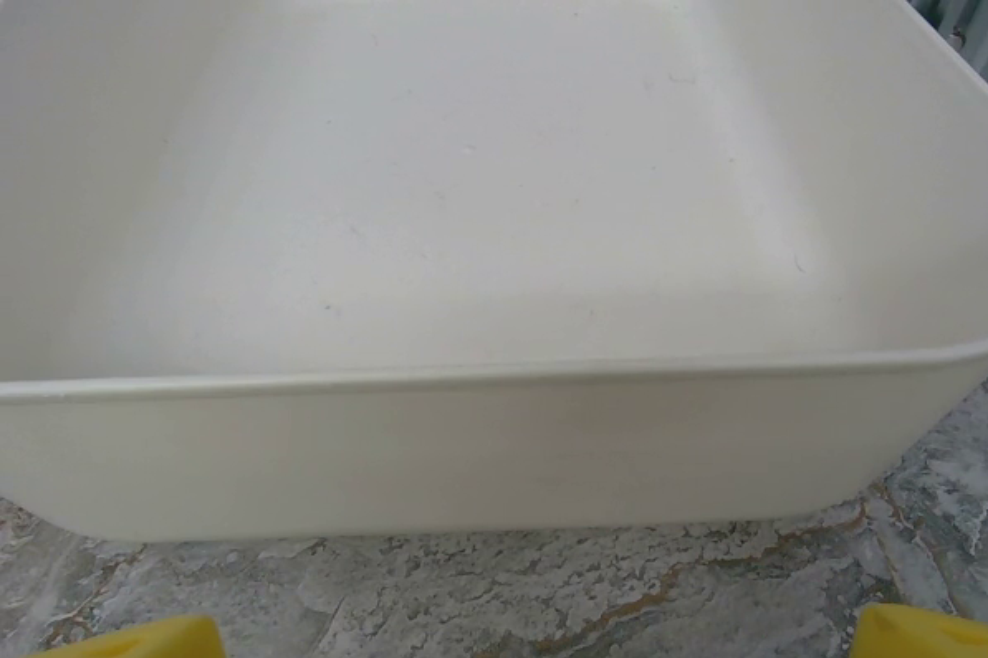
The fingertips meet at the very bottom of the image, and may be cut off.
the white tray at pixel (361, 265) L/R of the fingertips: left
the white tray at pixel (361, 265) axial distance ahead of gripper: 15.2 cm
